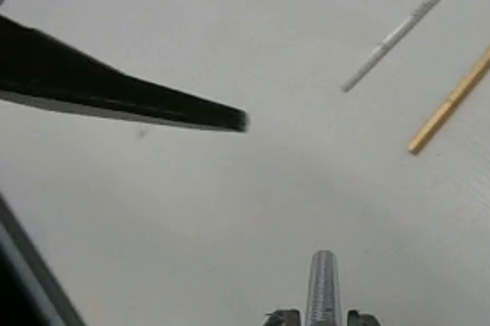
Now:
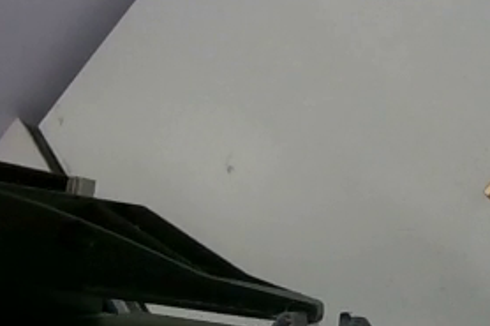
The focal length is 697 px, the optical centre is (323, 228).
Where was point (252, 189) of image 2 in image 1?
[167, 154]
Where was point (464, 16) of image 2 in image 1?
out of view
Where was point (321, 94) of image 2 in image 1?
[236, 49]
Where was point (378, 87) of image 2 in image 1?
[295, 40]
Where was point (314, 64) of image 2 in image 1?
[228, 18]
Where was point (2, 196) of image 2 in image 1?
moved
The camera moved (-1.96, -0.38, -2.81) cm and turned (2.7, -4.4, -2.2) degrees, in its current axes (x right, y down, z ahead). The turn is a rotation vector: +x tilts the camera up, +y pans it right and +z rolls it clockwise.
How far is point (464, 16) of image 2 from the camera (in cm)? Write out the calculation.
Match in image 1: out of view, so can't triangulate
Estimated depth ≈ 52.2 cm
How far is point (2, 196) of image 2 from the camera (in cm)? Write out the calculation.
Match in image 1: it moved, so can't triangulate
Estimated depth ≈ 16.3 cm
